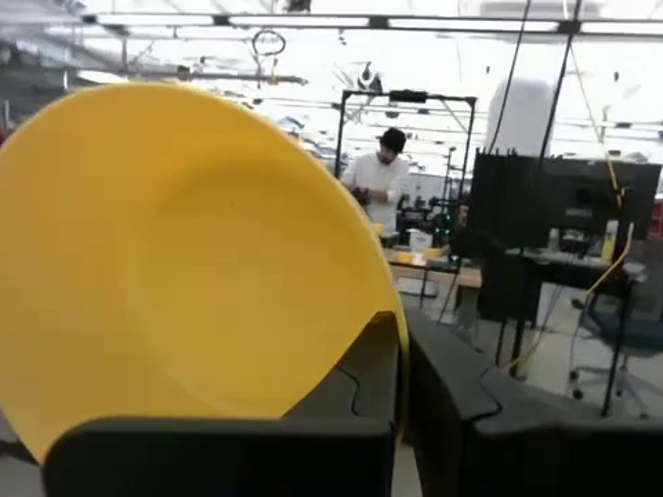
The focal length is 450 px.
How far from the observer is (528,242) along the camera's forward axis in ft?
7.56

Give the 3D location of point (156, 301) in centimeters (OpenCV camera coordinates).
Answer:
(-5.7, 1.7, 14.8)

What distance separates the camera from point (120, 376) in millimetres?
143

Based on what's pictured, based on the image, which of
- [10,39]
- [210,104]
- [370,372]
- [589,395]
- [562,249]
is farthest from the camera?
[10,39]

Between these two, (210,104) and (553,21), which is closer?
(210,104)

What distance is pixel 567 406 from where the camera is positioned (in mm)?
2400

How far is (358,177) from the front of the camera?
9.575ft

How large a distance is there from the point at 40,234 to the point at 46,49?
5.46 meters

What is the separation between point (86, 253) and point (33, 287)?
1.7 cm

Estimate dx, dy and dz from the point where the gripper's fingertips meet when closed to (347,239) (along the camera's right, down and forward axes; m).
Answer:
(-0.011, -0.022, 0.018)

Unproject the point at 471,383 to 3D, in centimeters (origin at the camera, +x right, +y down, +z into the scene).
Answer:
(2.1, 2.1, 6.7)

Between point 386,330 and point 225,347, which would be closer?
point 386,330

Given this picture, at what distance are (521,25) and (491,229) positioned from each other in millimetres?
1548

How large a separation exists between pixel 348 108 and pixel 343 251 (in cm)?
315.5

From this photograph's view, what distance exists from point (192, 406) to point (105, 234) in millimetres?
61

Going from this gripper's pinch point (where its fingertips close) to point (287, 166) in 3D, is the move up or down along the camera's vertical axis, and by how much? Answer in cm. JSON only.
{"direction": "up", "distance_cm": 4.2}

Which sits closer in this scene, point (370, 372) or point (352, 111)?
point (370, 372)

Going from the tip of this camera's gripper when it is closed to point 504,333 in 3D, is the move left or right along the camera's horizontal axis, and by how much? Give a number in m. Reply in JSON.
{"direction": "right", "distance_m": 1.002}

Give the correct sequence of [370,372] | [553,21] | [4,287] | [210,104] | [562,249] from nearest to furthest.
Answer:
[370,372] → [210,104] → [4,287] → [562,249] → [553,21]

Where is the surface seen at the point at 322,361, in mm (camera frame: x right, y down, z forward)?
(-3, 35, 137)

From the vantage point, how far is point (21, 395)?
133 millimetres

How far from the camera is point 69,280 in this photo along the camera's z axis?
13.9 cm

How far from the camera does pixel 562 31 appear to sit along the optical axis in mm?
2909

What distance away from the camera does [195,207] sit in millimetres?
142

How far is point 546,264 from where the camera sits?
2289 mm

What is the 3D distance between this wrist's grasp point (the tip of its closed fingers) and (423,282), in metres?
2.50

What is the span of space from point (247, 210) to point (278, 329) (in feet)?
0.13
